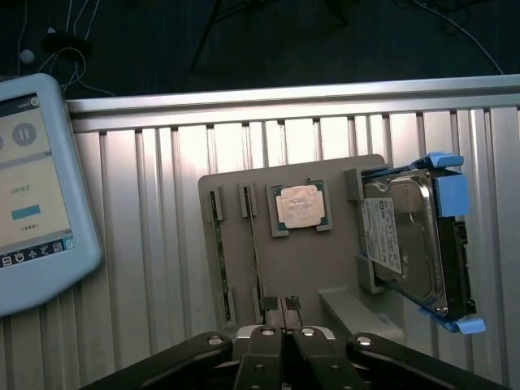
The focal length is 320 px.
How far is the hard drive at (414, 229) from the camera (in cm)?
23.4
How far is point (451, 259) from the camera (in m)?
0.206
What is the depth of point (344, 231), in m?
0.352
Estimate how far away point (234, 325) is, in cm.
33.0
